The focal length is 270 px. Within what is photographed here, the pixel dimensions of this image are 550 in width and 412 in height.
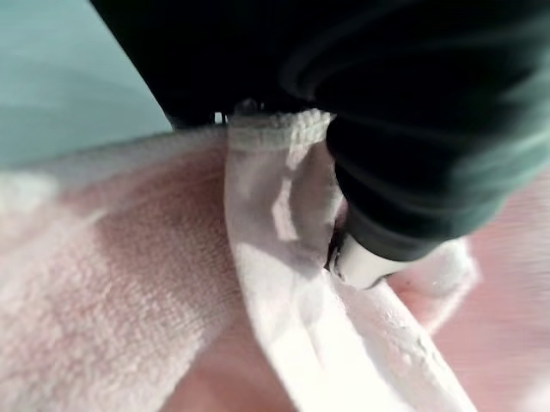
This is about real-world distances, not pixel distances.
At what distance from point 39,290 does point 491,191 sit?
0.15 metres

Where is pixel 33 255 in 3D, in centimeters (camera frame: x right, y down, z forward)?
(-10.0, 1.3, 10.9)

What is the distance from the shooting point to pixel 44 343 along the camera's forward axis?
0.10 m

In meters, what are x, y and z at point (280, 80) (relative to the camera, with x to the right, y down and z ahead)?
(0.000, -0.034, 0.064)

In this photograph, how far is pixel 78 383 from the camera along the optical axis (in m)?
0.11

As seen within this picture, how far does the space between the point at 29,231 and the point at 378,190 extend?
5.24 inches

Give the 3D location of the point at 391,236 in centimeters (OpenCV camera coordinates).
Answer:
(3.0, 0.4, 7.3)

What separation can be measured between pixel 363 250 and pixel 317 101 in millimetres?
48

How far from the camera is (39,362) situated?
10.3 cm

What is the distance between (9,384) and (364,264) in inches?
5.34

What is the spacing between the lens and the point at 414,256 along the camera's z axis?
82 millimetres

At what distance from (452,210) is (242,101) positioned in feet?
0.20

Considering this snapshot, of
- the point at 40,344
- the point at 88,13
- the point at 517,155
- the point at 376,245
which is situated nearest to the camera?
the point at 517,155

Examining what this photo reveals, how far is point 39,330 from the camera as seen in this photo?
0.10m

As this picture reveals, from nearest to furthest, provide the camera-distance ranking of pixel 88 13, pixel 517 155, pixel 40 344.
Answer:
1. pixel 517 155
2. pixel 40 344
3. pixel 88 13

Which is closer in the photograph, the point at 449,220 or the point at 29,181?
the point at 449,220

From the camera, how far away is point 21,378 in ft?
0.33

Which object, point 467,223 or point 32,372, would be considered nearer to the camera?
point 467,223

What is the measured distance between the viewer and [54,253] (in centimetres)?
11.1

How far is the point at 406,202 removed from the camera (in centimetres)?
6.3

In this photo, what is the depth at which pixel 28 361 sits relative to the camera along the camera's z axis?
0.10 meters

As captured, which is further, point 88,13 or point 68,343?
point 88,13
